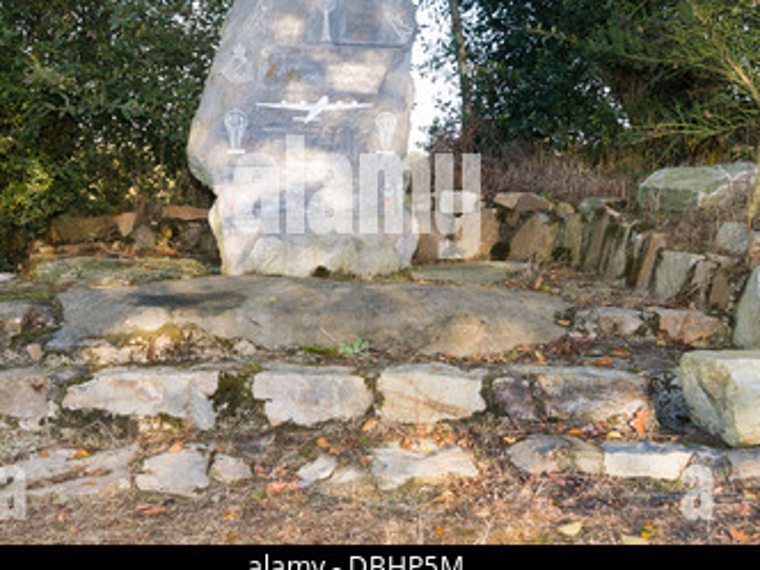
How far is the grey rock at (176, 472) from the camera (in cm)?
356.4
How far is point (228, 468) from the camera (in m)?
3.615
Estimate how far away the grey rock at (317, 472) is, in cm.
361.2
